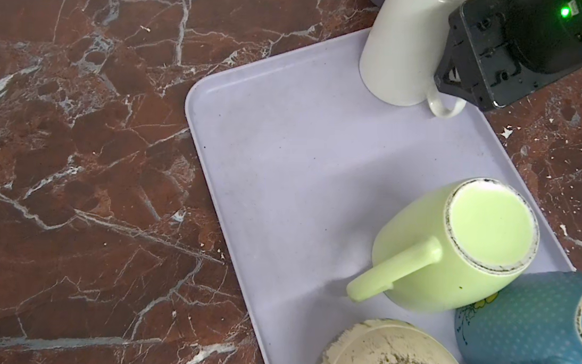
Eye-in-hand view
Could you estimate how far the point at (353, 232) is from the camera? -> 12.6 inches.
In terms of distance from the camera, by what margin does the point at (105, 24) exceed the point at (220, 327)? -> 4.2 inches.
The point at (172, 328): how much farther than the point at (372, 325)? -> 2.0 inches.
